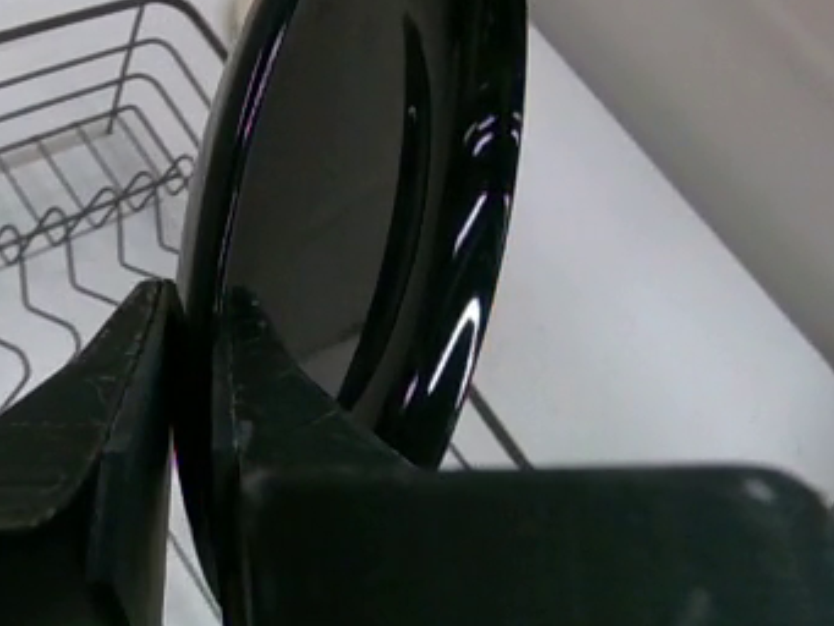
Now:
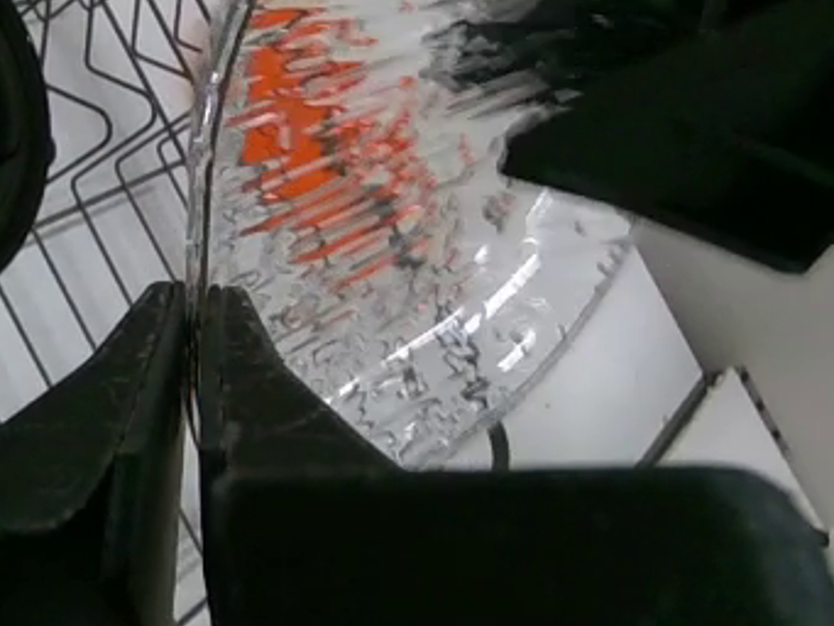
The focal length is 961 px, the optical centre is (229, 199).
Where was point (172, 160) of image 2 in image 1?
hidden
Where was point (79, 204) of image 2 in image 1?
hidden
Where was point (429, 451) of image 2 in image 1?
hidden
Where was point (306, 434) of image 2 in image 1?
on the gripper
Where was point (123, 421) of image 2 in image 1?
on the gripper
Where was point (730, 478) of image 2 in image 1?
on the gripper
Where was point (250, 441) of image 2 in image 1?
on the gripper
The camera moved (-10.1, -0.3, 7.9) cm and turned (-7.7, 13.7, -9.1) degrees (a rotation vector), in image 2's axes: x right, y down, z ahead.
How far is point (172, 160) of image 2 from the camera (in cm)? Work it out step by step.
In image 1: hidden, so can't triangulate
Estimated depth ≈ 54.6 cm
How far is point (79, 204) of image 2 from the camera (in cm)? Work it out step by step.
In image 1: hidden, so can't triangulate
Estimated depth ≈ 49.7 cm
